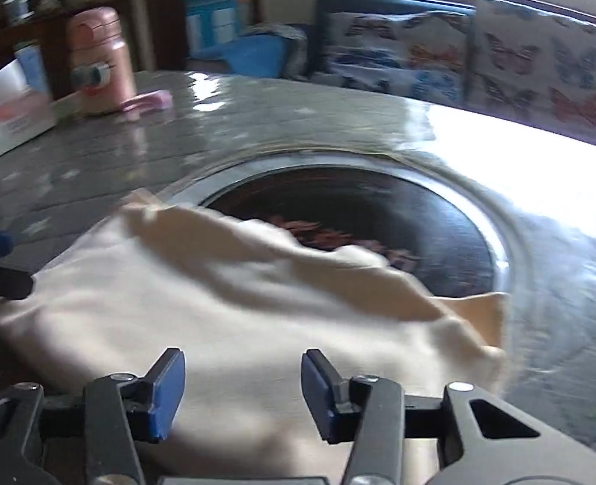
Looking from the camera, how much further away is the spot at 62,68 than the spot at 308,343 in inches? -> roughly 97.1 inches
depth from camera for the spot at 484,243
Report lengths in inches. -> roughly 12.1 inches
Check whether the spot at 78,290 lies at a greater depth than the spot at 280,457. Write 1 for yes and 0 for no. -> 1
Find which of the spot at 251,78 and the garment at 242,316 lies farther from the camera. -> the spot at 251,78
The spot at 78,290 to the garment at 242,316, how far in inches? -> roughly 3.9 inches
